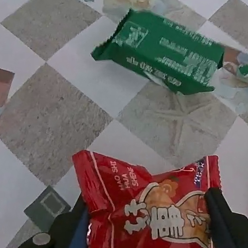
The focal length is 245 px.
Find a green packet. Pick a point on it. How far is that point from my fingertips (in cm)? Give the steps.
Where the fingertips would meet: at (148, 193), depth ≈ 13.1 cm
Green packet: at (161, 47), depth ≈ 15.2 cm
Ahead = object depth − fingertip depth = 15.2 − 13.1 = 2.1 cm
Right of the fingertips ≈ 0.9 cm
Down from the fingertips ≈ -8.8 cm
Straight-line distance = √(ahead² + right² + down²) = √(2.1² + 0.9² + (-8.8)²) = 9.1 cm
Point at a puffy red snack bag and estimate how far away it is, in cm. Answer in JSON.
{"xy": [150, 222], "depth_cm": 9.7}
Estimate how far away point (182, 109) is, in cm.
16.9
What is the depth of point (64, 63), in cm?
16.5
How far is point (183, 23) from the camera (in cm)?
19.4
